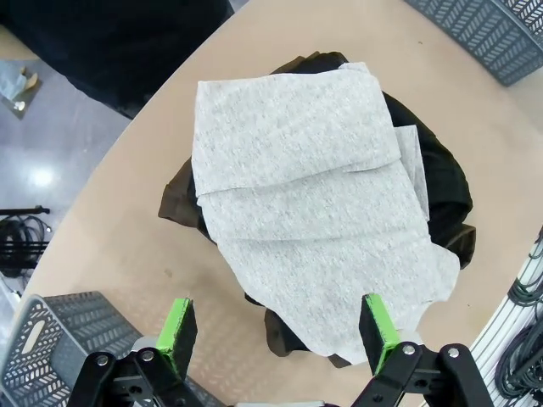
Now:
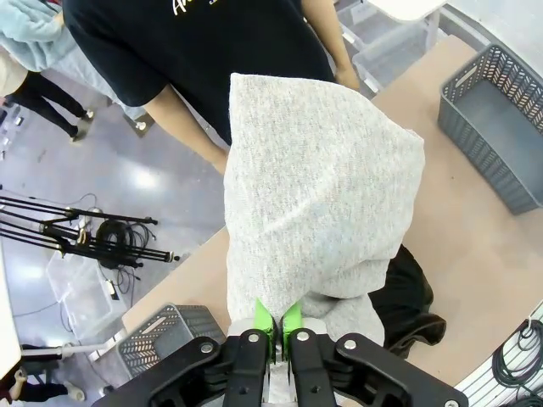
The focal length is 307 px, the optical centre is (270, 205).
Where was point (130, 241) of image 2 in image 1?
[26, 239]
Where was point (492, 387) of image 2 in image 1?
[509, 310]
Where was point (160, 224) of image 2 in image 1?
[53, 211]
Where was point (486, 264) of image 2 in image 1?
[491, 147]
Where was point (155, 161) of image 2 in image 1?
[38, 141]
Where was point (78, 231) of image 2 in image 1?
out of view
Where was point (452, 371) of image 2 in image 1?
[484, 300]
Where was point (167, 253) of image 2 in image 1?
hidden
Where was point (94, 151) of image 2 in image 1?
out of view
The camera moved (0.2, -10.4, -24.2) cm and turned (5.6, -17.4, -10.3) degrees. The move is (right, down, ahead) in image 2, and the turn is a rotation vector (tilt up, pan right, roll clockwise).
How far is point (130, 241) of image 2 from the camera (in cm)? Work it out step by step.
Match in image 1: (26, 239)
Lens distortion: too large to triangulate
Estimated depth ≈ 190.7 cm
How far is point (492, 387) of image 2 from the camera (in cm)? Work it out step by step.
Match in image 1: (509, 310)
Lens distortion: too large to triangulate
Estimated depth ≈ 52.7 cm
